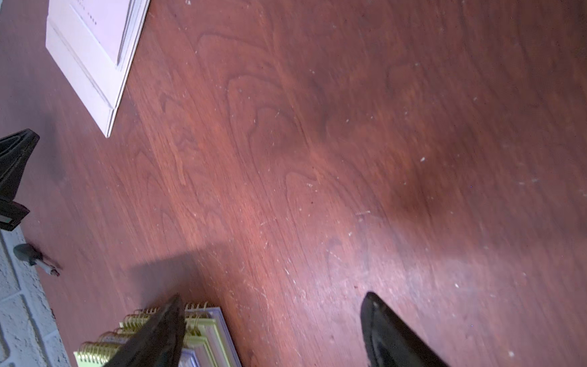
Input: Checking: how far is point (371, 142) from my camera right now, in centimetres?
Output: ~12.8 cm.
Input: please estimate depth for point (103, 140)
(in centimetres)
Output: ~23.6 cm.
Input: At what distance from the camera does point (166, 359) appear, in centimetres?
Output: ~8.0 cm.
Input: What is the direct line distance between point (52, 96) and point (503, 321), in centimetres?
Output: ~47.7 cm.
Input: Depth order question: does point (503, 321) come after point (170, 227) going away from the camera? Answer yes or no.
Output: No.
Input: Depth reading at point (384, 291), in centimetres?
Output: ~13.9 cm.
